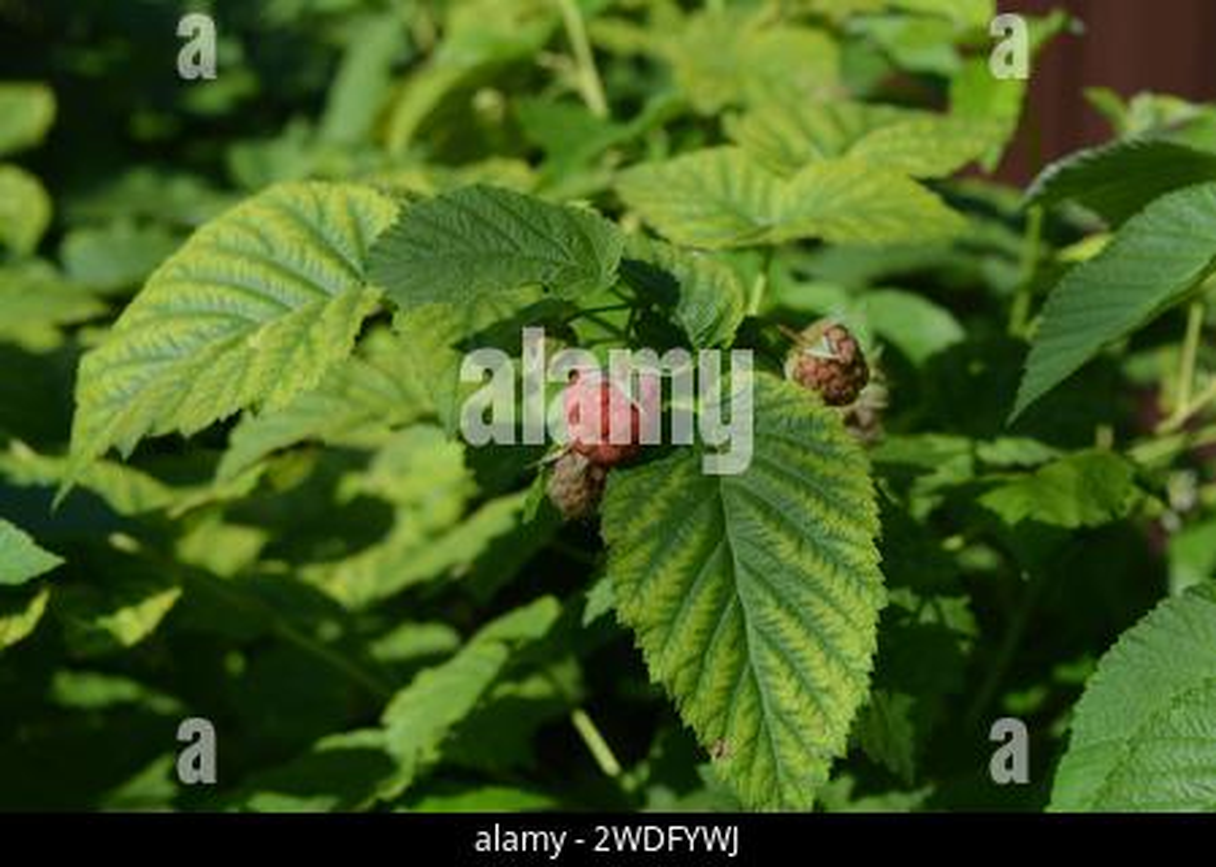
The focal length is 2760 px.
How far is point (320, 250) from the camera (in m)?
0.508
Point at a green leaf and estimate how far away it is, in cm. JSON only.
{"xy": [756, 591], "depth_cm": 44.6}
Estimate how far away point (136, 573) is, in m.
0.587
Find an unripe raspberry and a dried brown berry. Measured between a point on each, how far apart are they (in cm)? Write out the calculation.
Unripe raspberry: pixel (608, 415), depth ≈ 45.0 cm
Dried brown berry: pixel (830, 364), depth ≈ 47.7 cm
Offset in the image plane ≈ 3.9 cm
Depth offset = 47.7 - 45.0 = 2.7 cm
Distance = √(offset in the image plane² + depth offset²) = √(3.9² + 2.7²) = 4.7 cm
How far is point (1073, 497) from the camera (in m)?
0.547
